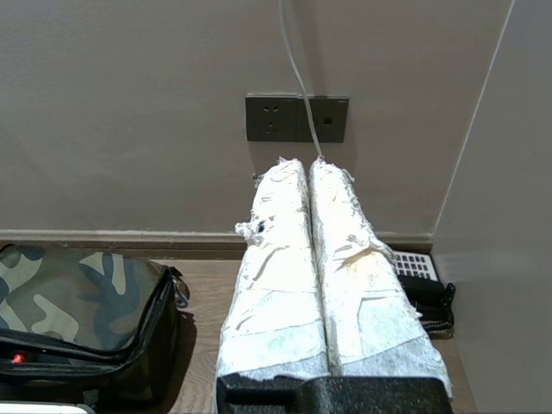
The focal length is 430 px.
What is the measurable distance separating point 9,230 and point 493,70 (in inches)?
40.83

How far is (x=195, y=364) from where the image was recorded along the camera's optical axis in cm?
80.7

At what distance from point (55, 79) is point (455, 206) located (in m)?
0.77

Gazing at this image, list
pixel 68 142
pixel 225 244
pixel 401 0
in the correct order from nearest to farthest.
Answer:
pixel 401 0 < pixel 68 142 < pixel 225 244

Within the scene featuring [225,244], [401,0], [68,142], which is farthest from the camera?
[225,244]

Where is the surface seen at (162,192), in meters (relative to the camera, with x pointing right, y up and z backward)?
(-0.236, 0.031, -0.885)

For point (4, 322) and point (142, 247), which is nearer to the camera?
point (4, 322)

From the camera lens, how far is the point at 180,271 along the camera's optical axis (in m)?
0.97

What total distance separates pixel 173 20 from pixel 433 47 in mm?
413

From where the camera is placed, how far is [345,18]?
65.2 centimetres

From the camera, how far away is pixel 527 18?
600mm

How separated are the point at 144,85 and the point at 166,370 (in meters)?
0.50

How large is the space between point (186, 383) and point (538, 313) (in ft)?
1.91

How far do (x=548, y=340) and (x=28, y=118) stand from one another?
900 millimetres

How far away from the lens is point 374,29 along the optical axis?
0.67 metres

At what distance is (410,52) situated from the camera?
688 mm

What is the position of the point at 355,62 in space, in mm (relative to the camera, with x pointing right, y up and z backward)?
(130, 236, -699)

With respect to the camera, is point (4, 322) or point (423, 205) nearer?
point (4, 322)

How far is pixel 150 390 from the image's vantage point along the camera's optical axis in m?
0.71

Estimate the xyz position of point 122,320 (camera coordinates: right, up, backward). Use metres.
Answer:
(-0.244, -0.180, -0.678)

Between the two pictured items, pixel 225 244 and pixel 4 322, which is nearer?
pixel 4 322

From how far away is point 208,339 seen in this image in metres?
0.85

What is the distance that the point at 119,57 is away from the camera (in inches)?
27.24
